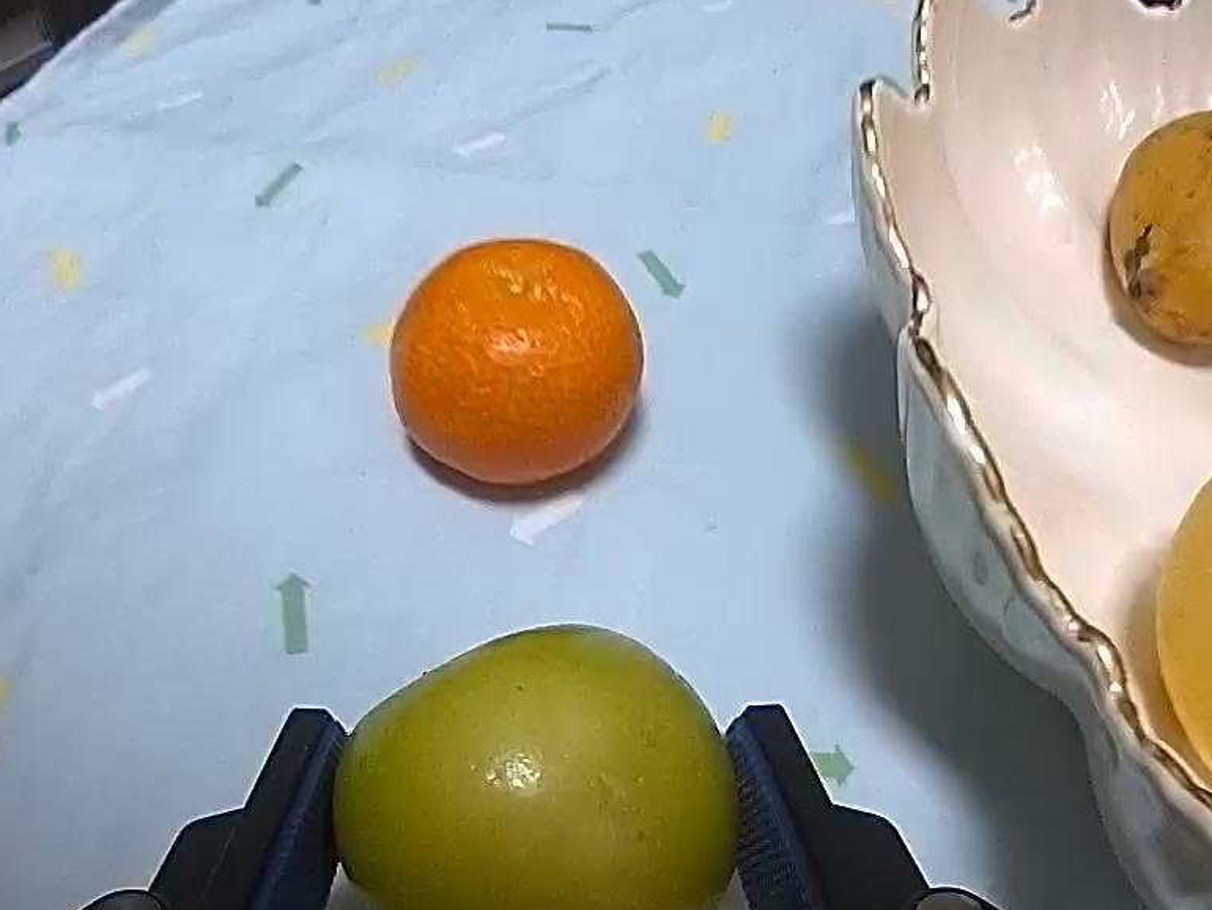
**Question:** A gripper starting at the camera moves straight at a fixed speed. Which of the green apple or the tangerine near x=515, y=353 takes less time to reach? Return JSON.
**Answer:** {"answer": "the green apple"}

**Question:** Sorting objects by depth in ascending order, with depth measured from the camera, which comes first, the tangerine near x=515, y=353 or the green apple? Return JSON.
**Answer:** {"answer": "the green apple"}

